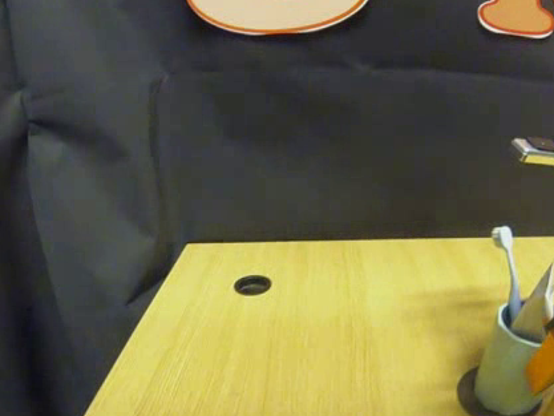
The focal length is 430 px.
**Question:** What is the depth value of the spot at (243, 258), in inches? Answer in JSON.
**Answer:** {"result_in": 28.4}

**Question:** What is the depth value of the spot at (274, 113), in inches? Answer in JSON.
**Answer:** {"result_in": 25.5}

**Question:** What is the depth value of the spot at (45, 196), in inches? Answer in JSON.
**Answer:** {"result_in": 24.2}

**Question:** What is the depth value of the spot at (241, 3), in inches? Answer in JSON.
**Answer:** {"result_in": 22.1}

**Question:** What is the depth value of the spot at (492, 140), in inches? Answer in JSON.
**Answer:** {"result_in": 24.5}

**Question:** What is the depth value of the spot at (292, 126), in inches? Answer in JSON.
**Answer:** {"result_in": 25.8}

